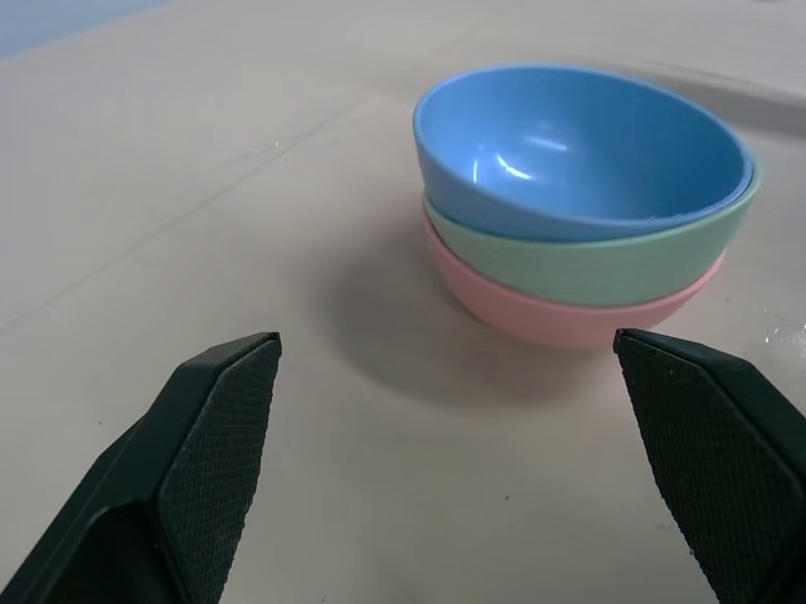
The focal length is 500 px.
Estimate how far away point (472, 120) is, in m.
0.25
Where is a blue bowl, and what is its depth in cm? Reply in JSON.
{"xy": [567, 146], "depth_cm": 26.1}
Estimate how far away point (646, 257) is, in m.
0.17
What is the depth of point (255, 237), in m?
0.30
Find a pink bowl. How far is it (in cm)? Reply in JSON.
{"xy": [554, 315], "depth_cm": 18.7}
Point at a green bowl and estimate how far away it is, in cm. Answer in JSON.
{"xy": [592, 258], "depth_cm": 16.7}
